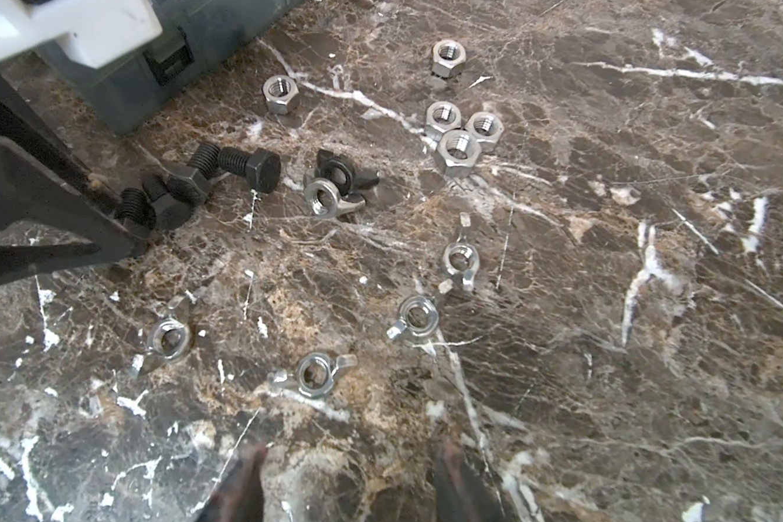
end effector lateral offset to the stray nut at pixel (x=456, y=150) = 6.5 cm right
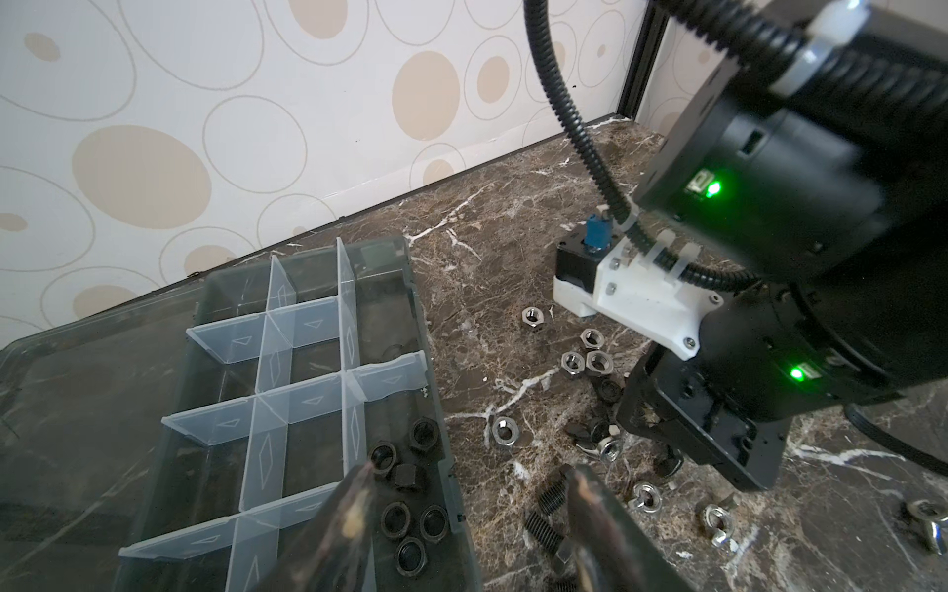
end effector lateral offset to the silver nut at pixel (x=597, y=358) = 11.9 cm right
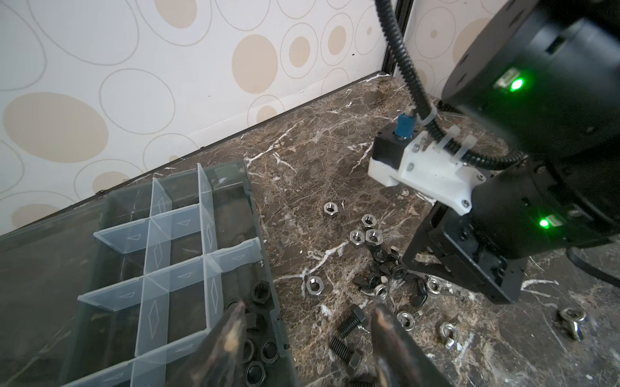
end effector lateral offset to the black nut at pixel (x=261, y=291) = 5.6 cm left
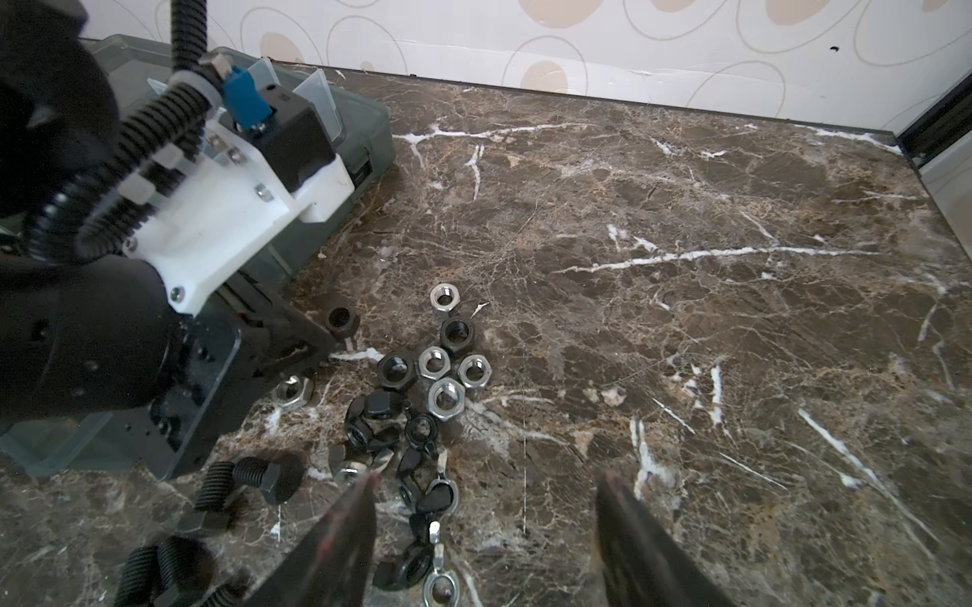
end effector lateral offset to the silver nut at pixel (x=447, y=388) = 2.6 cm left
